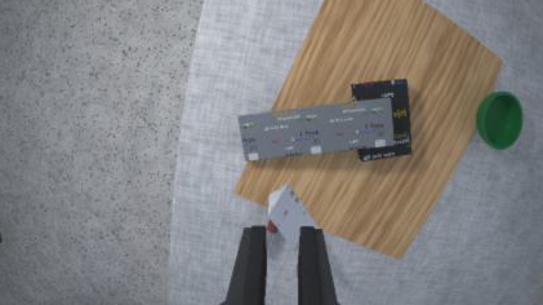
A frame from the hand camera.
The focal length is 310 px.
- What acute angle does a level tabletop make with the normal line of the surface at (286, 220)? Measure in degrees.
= 24
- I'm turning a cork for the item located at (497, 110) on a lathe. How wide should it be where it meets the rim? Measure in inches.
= 2.7
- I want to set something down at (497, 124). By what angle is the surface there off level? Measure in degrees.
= 0
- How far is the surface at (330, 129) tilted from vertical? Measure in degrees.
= 81
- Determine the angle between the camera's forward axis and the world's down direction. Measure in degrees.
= 14
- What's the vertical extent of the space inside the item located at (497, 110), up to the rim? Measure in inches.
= 0.9
